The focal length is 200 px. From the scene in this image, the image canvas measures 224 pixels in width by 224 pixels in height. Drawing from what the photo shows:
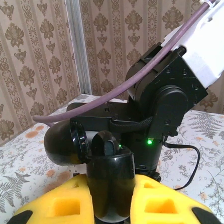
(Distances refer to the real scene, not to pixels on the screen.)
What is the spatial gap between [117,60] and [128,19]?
6.40 inches

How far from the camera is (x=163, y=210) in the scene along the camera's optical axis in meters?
0.069

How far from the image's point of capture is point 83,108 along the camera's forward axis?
0.193m

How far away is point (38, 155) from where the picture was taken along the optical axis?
53.9 cm

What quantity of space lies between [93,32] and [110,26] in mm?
86

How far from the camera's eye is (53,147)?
0.079 meters

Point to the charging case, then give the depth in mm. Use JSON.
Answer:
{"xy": [109, 168], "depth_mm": 72}

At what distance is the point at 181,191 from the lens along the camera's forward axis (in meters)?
0.398

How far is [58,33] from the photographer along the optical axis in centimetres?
77.5

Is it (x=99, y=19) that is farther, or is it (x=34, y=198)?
(x=99, y=19)

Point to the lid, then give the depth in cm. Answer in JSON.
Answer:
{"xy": [62, 143], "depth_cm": 7.7}

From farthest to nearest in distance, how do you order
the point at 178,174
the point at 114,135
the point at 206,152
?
1. the point at 206,152
2. the point at 178,174
3. the point at 114,135

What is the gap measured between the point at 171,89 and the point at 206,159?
363mm

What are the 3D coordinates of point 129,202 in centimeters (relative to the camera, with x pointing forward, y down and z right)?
(7.7, 3.6, 0.7)

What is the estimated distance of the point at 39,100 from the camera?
744 millimetres

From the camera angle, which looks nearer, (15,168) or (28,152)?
(15,168)

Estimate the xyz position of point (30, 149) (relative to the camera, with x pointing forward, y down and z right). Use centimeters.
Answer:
(56.5, 11.0, -24.0)

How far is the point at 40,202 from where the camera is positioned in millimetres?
65

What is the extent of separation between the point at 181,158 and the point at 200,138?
10.4 centimetres
